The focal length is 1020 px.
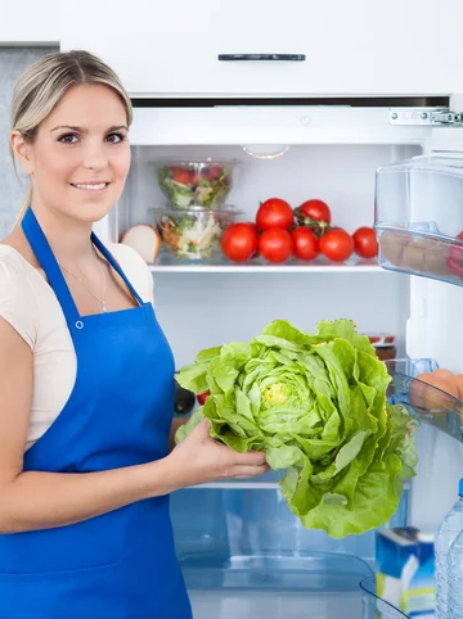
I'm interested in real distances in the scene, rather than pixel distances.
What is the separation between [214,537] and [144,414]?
0.73m

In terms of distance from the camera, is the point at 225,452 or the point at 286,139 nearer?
the point at 225,452

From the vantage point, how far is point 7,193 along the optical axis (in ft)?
7.36

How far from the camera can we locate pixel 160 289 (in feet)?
7.36

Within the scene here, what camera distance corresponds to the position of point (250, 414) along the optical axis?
1150 millimetres

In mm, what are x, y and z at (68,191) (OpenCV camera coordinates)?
(-219, -159, 1369)

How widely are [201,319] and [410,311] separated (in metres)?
0.51

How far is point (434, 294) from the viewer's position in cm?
178

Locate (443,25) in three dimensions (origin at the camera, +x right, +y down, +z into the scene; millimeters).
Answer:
(367, -494, 1776)

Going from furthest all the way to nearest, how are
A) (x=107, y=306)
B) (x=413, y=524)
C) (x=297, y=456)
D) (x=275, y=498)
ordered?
(x=275, y=498) > (x=413, y=524) > (x=107, y=306) > (x=297, y=456)

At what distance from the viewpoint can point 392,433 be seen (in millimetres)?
1284

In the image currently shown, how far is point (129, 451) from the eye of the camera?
1406mm

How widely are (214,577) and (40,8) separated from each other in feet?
3.73

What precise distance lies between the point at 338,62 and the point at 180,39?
0.91 feet

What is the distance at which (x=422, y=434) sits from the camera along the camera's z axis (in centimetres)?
149

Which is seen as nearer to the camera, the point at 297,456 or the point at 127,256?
the point at 297,456

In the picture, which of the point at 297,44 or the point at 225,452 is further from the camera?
the point at 297,44

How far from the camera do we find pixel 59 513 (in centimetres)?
128

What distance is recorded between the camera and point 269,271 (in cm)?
204

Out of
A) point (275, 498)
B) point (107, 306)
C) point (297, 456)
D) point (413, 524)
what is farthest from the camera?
point (275, 498)

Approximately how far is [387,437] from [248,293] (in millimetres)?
1059

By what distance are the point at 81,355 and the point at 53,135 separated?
0.97 ft

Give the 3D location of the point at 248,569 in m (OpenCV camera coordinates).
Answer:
(0.03, 0.52, 2.02)
